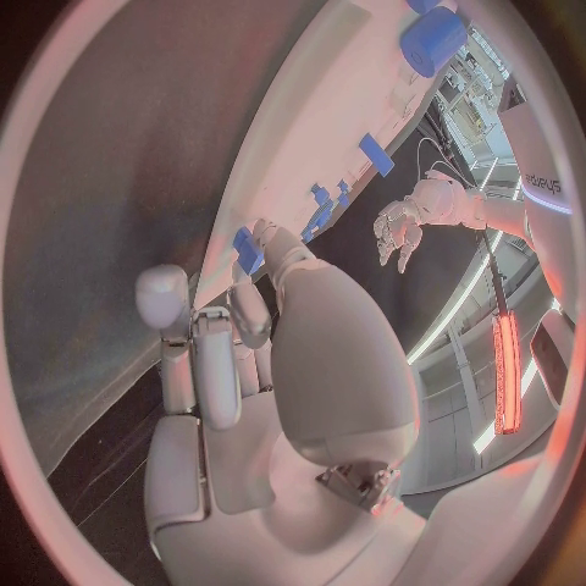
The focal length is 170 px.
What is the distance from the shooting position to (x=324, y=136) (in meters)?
0.078

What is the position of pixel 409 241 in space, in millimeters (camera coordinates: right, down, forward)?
(271, -92, 302)

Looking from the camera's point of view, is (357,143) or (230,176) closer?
(230,176)

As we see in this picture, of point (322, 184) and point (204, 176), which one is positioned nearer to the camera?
point (204, 176)

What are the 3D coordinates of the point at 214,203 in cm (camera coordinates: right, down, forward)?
(-4.2, -4.1, 8.4)

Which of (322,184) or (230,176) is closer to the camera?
(230,176)

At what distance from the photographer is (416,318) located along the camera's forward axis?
42.57 inches

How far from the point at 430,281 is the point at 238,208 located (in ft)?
4.816

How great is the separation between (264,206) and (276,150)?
3.4cm

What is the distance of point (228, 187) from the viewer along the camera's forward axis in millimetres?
80

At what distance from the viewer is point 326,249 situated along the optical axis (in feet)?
3.356

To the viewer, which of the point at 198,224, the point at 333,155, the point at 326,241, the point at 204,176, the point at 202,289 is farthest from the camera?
the point at 326,241

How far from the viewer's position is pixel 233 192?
0.081m

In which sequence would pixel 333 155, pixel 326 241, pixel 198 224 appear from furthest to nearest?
pixel 326 241 → pixel 333 155 → pixel 198 224

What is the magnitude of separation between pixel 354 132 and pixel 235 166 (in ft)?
0.316

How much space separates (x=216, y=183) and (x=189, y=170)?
0.020 m

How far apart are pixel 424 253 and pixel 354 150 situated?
1.256 meters

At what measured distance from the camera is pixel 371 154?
0.128 meters

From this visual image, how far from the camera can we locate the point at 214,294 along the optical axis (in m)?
0.181

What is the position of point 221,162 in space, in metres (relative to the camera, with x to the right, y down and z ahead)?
(-0.032, -0.050, 0.066)

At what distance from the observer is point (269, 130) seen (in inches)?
2.32

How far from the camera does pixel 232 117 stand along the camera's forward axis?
51 millimetres

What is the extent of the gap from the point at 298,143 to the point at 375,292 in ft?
3.805
